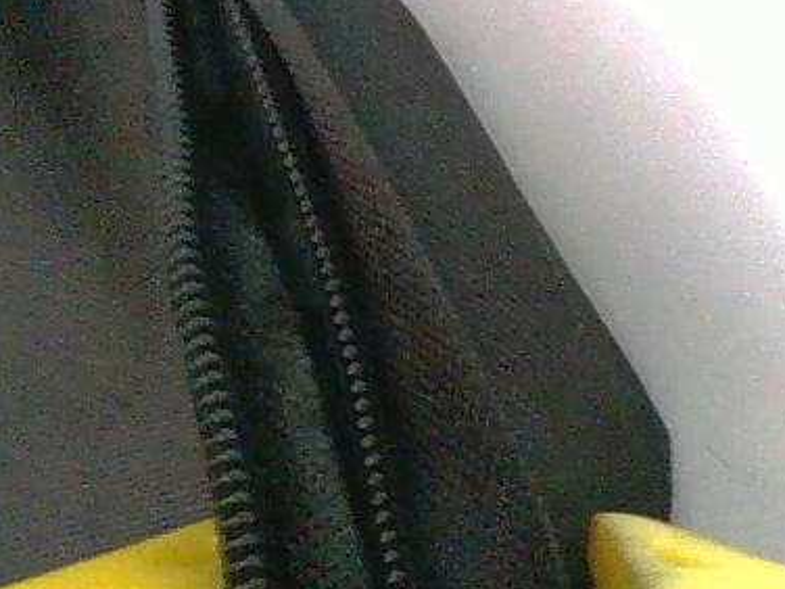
how about the backpack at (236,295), up or down from the gripper axis in the gripper cam?
up
Does reaching the backpack mean moving the hand left or right?
left
